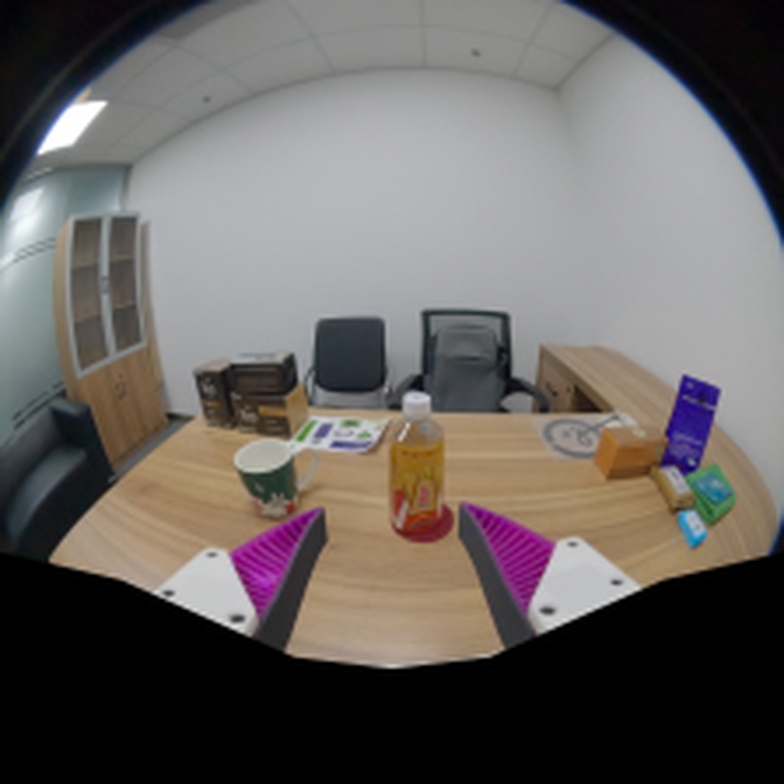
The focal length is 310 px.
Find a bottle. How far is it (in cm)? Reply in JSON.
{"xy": [418, 509], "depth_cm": 35.5}
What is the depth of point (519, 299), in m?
1.561
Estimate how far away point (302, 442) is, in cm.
60.7
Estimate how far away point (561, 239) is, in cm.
139.7
